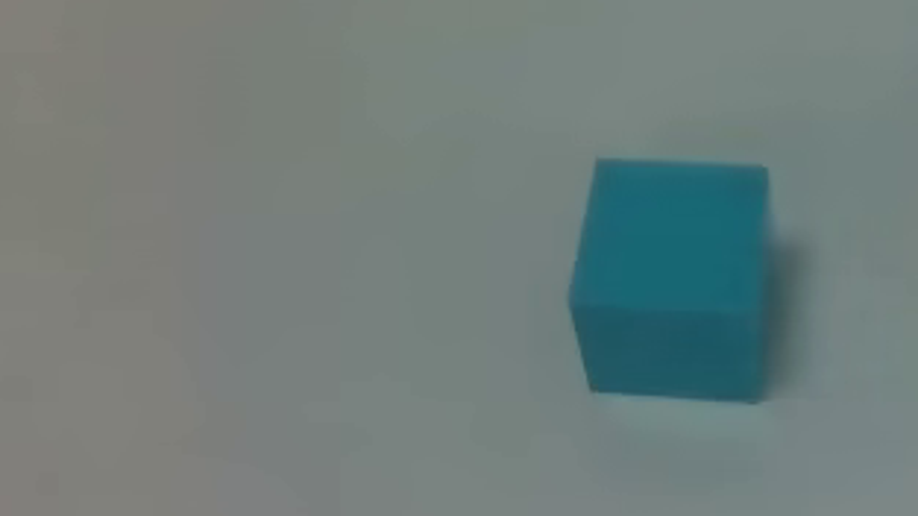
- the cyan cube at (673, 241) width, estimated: 4.2 centimetres
